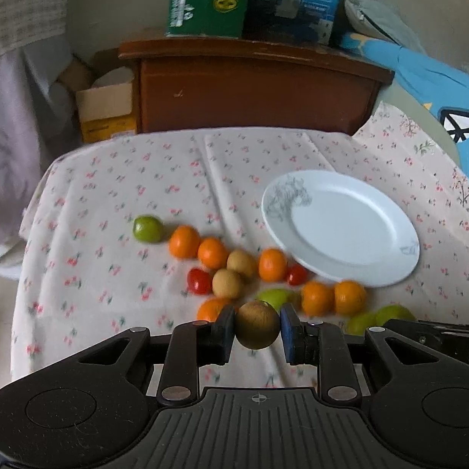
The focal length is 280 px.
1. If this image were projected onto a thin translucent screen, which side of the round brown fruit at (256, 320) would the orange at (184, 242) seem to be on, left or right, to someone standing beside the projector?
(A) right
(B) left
B
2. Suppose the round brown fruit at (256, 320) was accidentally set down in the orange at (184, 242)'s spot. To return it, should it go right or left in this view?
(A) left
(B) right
B
